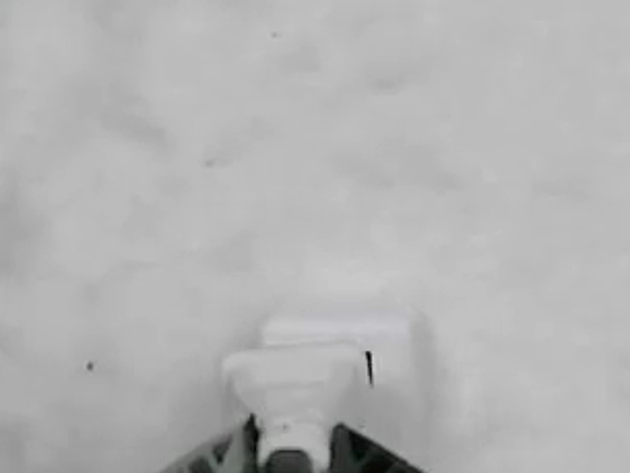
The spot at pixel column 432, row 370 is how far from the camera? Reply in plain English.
The distance between the camera and the spot at pixel column 432, row 370 comes out to 7.3 inches.
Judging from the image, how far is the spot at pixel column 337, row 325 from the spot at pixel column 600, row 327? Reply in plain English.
Between the spot at pixel column 337, row 325 and the spot at pixel column 600, row 327, the distance is 2.0 inches.
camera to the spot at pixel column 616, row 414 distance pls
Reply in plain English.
In camera coordinates, the spot at pixel column 616, row 414 has a depth of 7.1 inches.
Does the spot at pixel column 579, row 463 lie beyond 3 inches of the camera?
yes
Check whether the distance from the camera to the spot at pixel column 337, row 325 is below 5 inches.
no
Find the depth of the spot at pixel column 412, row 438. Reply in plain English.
The camera is separated from the spot at pixel column 412, row 438 by 7.4 inches.
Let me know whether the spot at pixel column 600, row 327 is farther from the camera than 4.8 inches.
yes
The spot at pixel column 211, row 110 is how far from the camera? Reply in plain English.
The camera is separated from the spot at pixel column 211, row 110 by 6.9 inches.
